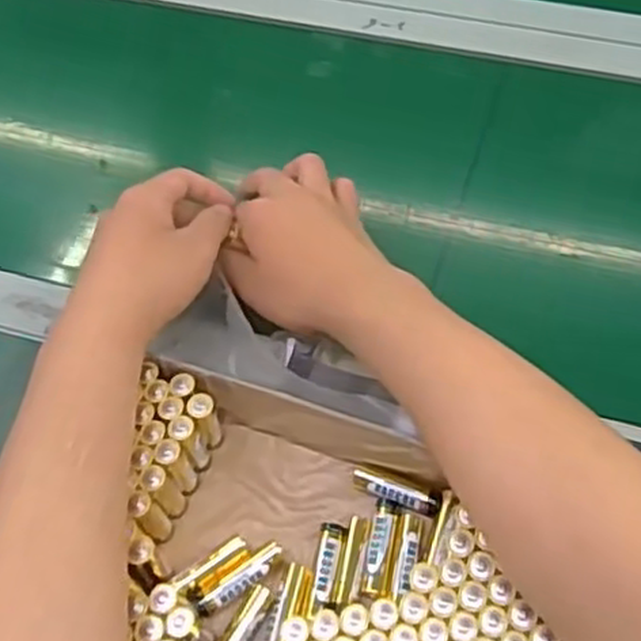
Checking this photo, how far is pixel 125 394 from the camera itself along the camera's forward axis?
45.3cm

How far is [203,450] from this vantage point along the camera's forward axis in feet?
1.644

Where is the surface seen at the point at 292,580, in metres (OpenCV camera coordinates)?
(-0.011, 0.132, 0.458)

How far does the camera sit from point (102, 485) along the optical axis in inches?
16.20

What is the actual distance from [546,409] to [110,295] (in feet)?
0.805

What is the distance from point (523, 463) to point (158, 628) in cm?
18.9

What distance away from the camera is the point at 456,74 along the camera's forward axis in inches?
25.94

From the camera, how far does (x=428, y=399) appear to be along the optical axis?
1.372 feet

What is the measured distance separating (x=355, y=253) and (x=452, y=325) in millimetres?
88

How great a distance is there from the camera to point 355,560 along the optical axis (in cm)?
45.8

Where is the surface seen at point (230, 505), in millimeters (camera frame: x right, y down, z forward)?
(-48, 101, 492)

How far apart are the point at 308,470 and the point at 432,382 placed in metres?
0.116

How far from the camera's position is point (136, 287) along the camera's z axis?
0.472 m

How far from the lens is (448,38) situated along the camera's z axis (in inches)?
26.73

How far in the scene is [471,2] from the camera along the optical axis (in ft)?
2.316

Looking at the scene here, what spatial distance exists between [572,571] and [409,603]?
0.282ft

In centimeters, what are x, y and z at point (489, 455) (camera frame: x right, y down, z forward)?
(8.0, 6.0, 38.4)
